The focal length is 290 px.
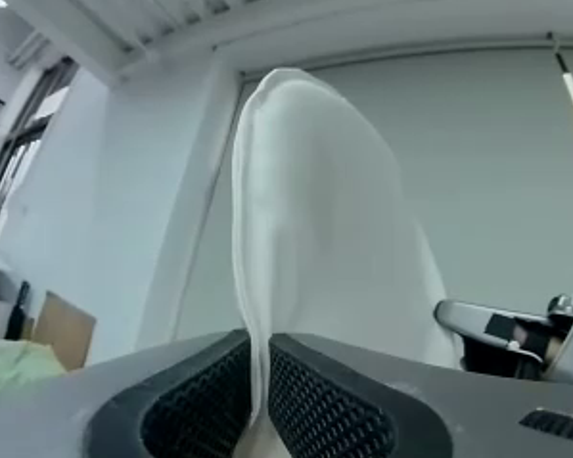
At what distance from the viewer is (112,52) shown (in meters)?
1.729

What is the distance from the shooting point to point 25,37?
3.986 meters

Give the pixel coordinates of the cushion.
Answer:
(309, 219)

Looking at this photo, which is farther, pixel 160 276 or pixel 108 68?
pixel 108 68

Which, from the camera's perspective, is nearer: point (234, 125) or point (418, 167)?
point (418, 167)

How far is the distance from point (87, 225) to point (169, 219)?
703 millimetres

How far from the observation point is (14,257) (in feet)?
5.888

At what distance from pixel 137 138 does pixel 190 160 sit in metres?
0.535

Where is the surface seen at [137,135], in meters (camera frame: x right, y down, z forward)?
(-0.915, -0.565, 1.561)

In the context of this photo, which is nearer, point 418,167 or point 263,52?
point 418,167

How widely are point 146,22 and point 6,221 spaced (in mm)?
2347

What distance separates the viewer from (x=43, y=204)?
1840 millimetres

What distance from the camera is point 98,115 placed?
1.890 m

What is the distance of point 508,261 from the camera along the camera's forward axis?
86.9 centimetres

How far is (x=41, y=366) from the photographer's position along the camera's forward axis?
86.7cm

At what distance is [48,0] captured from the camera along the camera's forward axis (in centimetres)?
117.9

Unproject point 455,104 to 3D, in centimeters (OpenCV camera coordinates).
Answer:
(73.1, -50.7, 108.5)

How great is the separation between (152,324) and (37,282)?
3.713 ft
